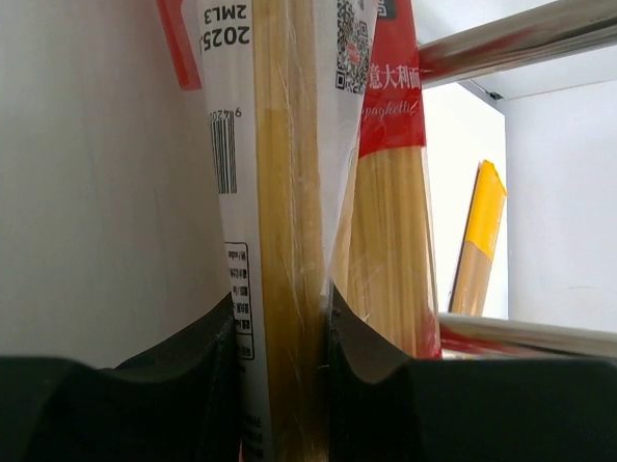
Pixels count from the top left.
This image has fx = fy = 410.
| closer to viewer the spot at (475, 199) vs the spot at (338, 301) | The spot at (338, 301) |
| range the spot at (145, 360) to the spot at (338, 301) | 6cm |
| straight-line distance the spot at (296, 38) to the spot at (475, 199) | 56cm |
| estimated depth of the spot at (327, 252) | 11cm |
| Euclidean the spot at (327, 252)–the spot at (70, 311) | 8cm |
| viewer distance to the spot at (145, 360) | 7cm |
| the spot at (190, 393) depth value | 6cm |
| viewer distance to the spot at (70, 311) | 12cm |
